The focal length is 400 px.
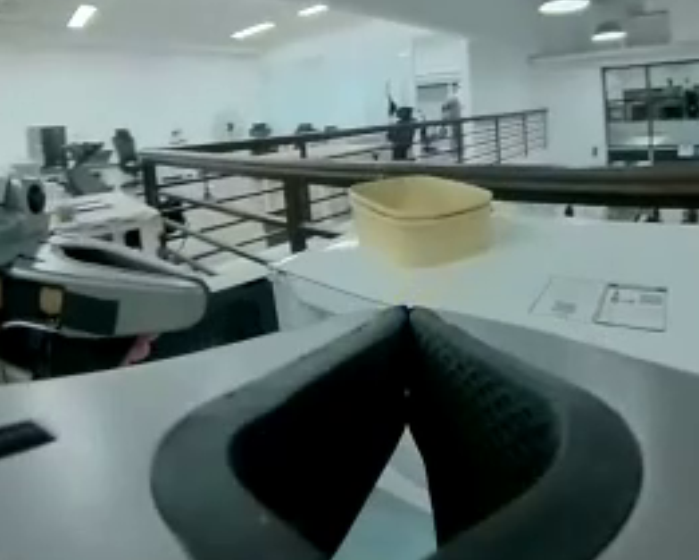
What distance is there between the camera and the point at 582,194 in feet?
2.324

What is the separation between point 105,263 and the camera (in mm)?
241

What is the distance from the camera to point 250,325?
0.430 m

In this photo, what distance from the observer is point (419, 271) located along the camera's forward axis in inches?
15.23

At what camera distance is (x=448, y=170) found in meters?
0.910

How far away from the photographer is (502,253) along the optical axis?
397mm

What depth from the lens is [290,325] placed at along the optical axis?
17.57 inches

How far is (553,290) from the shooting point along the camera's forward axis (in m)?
0.311

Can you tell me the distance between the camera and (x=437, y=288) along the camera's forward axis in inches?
13.85

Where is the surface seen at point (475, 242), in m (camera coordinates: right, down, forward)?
(0.123, -0.033, 0.394)

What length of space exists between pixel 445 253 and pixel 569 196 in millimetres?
501

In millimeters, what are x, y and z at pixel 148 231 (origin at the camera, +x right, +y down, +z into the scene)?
(-1044, -196, 2084)

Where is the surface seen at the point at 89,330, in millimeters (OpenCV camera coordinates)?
(-128, 33, 201)
